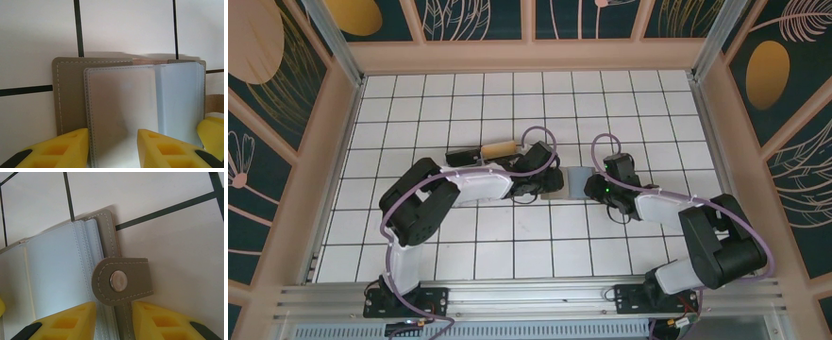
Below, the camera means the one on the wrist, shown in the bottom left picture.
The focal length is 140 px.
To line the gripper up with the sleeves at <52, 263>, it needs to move 1.9 inches left.
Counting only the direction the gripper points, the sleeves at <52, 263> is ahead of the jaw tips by 1.1 inches.
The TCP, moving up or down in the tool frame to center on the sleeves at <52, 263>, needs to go 0.8 inches up.
